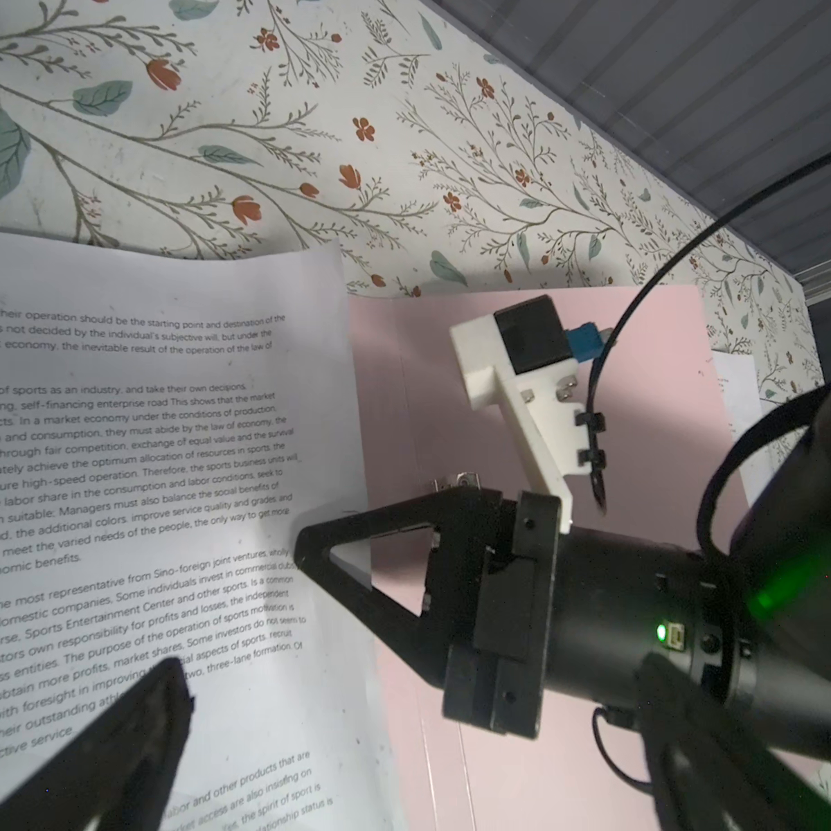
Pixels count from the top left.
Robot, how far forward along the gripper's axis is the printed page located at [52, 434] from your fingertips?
9.9 centimetres.
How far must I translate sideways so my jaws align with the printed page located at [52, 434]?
13.7 centimetres left.
